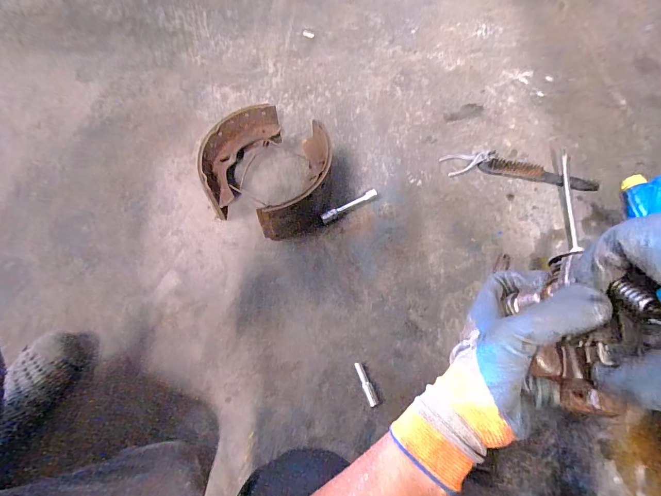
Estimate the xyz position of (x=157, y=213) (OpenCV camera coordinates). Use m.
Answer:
(-0.405, -0.081, 0.795)

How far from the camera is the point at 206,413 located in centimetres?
62.1

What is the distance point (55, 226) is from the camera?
0.788 m

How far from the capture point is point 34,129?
2.845ft

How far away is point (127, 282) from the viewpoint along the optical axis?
0.722 metres

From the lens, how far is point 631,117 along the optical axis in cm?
93.7

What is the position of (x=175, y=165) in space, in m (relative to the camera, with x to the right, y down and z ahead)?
(-0.387, -0.207, 0.851)

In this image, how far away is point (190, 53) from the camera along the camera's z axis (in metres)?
1.043

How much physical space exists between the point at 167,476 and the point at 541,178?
959 millimetres

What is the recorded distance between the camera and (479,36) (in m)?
1.101

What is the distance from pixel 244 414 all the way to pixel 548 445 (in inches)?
21.33

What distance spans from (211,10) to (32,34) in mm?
534

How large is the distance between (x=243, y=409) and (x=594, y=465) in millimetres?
624

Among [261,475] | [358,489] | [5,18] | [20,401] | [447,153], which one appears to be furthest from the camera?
[5,18]

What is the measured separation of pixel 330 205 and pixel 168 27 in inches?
33.78

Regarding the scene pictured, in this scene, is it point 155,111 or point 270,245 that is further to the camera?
point 155,111

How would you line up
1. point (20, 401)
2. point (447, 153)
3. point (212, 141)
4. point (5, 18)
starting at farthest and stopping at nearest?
1. point (5, 18)
2. point (447, 153)
3. point (212, 141)
4. point (20, 401)

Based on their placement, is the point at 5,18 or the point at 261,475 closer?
the point at 261,475

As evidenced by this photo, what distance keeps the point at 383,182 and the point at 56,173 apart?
2.649ft

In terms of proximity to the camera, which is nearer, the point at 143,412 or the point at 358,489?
the point at 358,489

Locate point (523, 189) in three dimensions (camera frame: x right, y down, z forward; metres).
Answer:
(0.471, -0.143, 0.833)

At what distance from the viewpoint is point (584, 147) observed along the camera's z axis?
2.929ft

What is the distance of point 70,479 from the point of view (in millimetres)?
434
